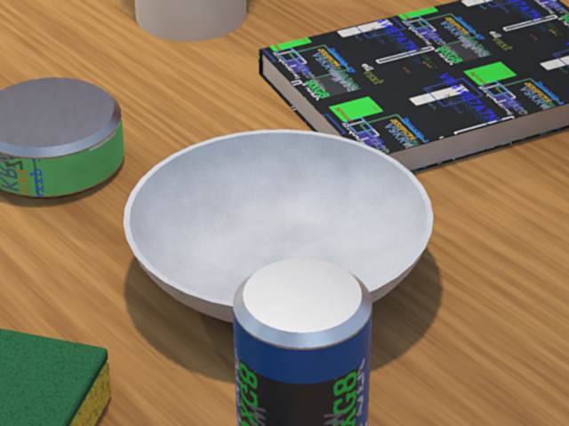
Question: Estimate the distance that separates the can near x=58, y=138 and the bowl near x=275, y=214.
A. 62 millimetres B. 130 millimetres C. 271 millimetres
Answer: B

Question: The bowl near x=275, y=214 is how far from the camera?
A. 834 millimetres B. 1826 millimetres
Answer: A

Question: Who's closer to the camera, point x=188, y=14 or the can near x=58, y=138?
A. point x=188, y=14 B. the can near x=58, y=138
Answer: B

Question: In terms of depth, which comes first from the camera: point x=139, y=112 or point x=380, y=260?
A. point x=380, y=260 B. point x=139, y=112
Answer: A

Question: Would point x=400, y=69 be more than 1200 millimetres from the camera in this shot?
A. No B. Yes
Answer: A

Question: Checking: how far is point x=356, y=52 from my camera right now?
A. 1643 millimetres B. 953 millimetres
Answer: B

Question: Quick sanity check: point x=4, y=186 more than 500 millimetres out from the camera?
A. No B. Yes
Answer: B

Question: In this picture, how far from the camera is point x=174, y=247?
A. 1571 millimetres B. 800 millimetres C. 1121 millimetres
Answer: B

